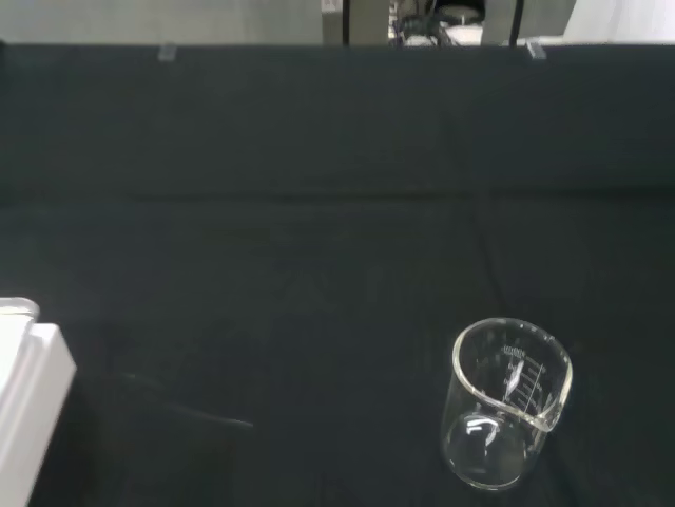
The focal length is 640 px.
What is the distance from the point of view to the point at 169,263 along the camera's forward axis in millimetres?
574

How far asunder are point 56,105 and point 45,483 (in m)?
0.494

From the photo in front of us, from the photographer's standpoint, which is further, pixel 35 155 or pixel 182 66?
pixel 182 66

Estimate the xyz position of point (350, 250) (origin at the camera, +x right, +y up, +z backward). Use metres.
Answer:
(0.009, 0.003, -0.590)

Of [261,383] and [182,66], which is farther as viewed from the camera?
[182,66]

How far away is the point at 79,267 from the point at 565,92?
59.6 cm

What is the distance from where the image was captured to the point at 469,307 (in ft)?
1.770

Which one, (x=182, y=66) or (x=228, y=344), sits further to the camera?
(x=182, y=66)

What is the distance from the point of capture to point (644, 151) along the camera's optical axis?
0.710 meters

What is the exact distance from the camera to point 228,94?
790 millimetres

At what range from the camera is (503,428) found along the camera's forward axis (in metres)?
0.418

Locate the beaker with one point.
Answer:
[507, 405]

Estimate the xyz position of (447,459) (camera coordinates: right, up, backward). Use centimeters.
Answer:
(7.2, -13.9, -43.6)

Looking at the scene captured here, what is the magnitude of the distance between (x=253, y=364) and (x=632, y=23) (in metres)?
1.074

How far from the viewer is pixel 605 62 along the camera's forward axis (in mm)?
860

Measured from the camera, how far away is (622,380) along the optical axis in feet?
1.600

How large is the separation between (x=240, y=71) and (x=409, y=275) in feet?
1.355

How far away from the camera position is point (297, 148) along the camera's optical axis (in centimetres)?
70.9
